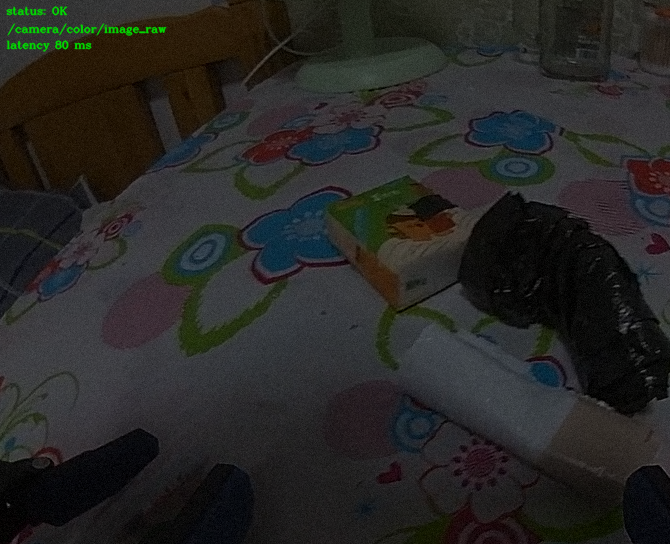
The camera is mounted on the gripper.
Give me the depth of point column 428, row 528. Approximately 14.1 cm.
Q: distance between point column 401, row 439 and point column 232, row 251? About 16.7 cm.
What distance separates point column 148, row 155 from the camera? Roughly 87.2 cm from the viewpoint.
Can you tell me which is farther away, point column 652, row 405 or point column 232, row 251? Point column 232, row 251 is further away.
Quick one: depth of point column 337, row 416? That's 18.5 cm.
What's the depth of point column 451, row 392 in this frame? The camera is 16.4 cm from point column 451, row 392.
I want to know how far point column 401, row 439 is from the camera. Looks like 17.0 cm.
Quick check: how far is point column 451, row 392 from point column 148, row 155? Just about 85.0 cm.
